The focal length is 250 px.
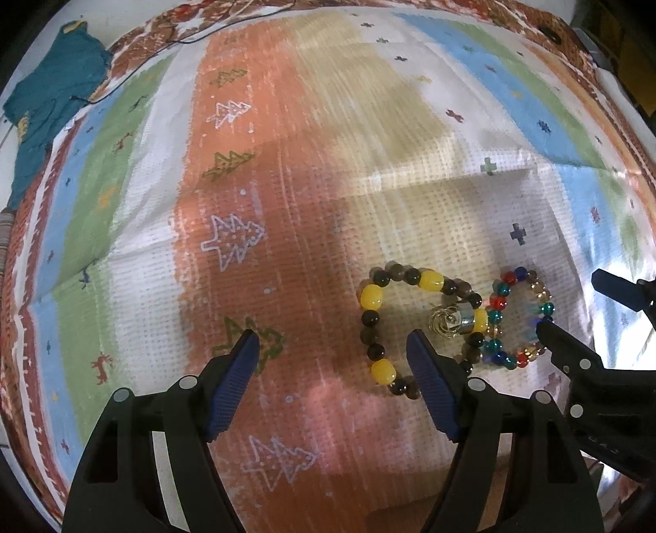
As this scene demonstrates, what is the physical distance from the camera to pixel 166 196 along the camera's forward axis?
6.22 inches

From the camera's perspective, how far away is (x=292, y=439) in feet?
0.370

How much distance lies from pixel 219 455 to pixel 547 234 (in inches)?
10.63

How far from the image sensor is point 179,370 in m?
0.123

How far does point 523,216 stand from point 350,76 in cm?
19.7

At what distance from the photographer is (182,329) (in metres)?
0.131

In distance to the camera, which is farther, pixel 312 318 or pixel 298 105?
pixel 298 105

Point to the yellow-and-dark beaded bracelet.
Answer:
[371, 297]

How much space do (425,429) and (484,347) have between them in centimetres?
6.0

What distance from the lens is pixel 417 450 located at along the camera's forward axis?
11.2cm

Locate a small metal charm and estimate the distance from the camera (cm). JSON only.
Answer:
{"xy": [453, 322], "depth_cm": 12.6}

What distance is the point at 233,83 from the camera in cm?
19.3

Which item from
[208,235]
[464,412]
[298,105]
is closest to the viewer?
[464,412]

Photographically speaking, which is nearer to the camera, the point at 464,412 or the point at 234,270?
the point at 464,412

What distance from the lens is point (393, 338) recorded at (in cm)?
13.2

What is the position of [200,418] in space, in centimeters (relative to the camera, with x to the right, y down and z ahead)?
(-4.1, 4.6, 6.0)

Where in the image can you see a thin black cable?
(135, 70)

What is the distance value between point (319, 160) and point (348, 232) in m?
0.056

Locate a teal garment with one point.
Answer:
[48, 86]

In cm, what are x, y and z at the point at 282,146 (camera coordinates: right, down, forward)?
(-3.6, -9.0, 16.5)

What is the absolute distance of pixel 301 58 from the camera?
7.94 inches
